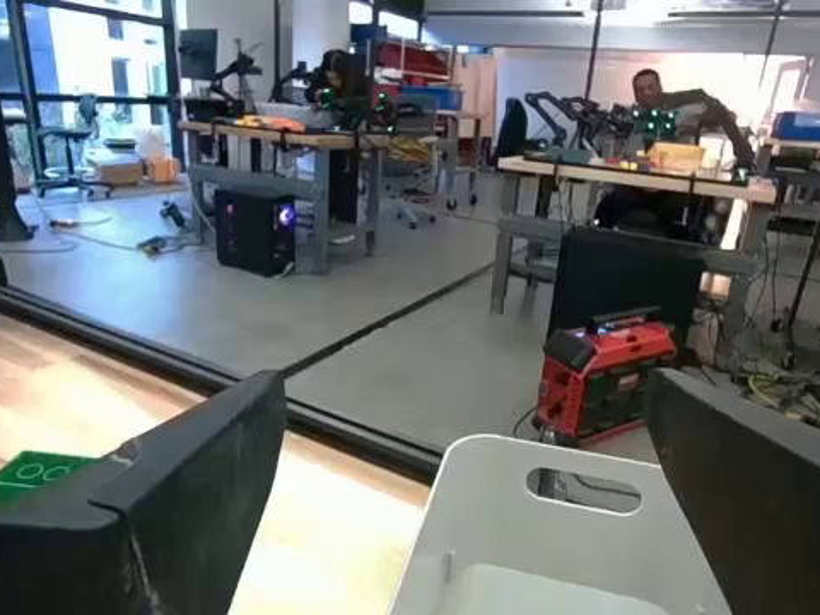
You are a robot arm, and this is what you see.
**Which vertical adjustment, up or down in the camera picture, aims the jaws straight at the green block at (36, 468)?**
down

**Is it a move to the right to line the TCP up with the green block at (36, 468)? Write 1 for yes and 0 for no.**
0

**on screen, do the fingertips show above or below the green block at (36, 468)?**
above

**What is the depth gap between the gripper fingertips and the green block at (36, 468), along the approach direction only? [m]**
0.176 meters

